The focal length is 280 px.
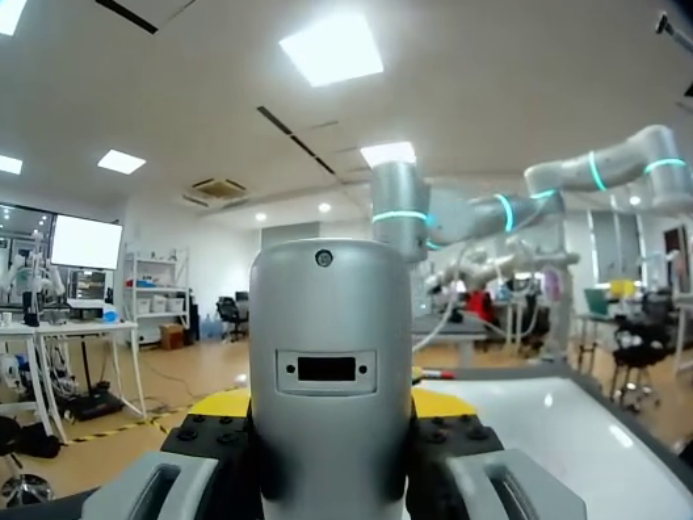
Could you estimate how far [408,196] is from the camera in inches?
18.40

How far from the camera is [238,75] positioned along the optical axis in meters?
1.756

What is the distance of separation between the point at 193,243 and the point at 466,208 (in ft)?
17.448

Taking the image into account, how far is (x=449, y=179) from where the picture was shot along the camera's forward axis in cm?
387.3

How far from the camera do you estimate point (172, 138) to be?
2432 mm

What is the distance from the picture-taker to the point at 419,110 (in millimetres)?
2369

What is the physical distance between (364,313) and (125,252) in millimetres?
5101

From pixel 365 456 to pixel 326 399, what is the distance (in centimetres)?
2.1

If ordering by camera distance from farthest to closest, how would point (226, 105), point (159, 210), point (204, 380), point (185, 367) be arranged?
point (159, 210) > point (185, 367) > point (204, 380) > point (226, 105)

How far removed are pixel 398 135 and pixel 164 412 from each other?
11.469 ft

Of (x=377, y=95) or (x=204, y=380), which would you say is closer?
(x=377, y=95)

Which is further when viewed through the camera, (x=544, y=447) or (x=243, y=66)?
(x=243, y=66)

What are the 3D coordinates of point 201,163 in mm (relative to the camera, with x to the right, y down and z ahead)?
(-1882, -1286, 3135)

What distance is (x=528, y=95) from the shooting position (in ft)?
5.959

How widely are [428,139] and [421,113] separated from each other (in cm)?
53.3

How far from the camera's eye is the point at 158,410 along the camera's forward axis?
63.08 inches

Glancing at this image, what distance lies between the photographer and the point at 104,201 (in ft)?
11.764

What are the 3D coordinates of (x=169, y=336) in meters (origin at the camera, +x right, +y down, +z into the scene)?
(-2.767, 1.186, 3.612)

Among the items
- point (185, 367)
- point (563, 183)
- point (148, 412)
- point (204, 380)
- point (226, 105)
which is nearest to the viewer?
point (563, 183)

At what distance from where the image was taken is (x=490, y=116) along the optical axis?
2.291 metres

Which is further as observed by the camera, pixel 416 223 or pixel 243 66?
pixel 243 66

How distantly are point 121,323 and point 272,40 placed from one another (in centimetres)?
221.2

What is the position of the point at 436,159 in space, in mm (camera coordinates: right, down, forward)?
(1177, -1317, 3342)
